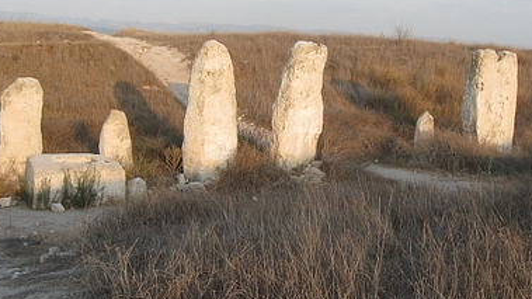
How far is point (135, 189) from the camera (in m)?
9.336
